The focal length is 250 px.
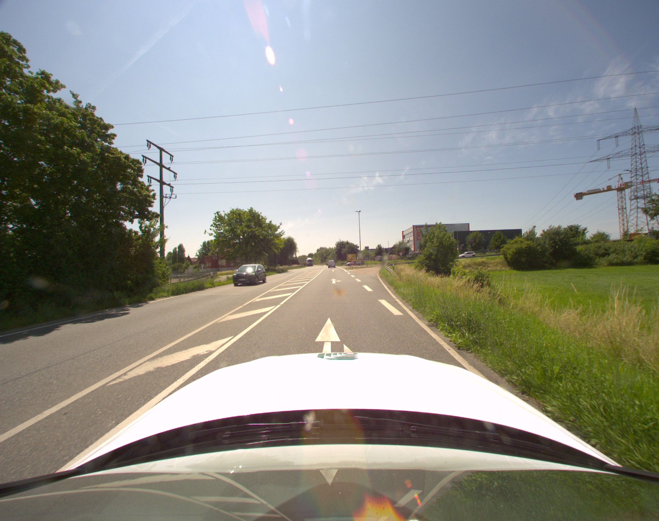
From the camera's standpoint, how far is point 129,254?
1258 cm

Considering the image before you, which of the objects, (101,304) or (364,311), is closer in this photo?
(364,311)

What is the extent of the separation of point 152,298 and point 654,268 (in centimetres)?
6651

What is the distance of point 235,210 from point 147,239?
106ft

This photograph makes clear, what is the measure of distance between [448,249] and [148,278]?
4355cm

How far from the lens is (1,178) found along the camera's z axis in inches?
289

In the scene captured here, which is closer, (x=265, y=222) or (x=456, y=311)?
(x=456, y=311)

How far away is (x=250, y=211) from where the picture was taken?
4435 centimetres

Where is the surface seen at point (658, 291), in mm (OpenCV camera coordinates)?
(20896, 2090, 15875)

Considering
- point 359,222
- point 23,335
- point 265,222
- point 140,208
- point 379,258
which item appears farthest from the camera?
point 379,258

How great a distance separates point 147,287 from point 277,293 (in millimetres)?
7020

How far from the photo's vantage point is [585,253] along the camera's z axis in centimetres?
5002

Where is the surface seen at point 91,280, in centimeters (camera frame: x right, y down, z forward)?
(-1016, 88, 1032)

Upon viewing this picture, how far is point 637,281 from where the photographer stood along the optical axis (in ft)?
74.7

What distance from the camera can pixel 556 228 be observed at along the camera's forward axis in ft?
162

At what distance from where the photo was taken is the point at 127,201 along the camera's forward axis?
11098mm

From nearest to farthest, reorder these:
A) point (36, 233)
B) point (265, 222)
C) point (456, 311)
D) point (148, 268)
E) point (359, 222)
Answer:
point (456, 311), point (36, 233), point (148, 268), point (265, 222), point (359, 222)

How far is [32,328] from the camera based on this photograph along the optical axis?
618cm

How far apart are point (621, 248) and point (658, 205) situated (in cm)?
1244

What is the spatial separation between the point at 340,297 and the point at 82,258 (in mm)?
10898

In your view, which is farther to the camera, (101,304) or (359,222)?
(359,222)

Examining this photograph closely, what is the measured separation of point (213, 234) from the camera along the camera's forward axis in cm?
4352

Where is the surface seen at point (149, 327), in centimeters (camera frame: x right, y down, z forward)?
(-452, 166, 605)
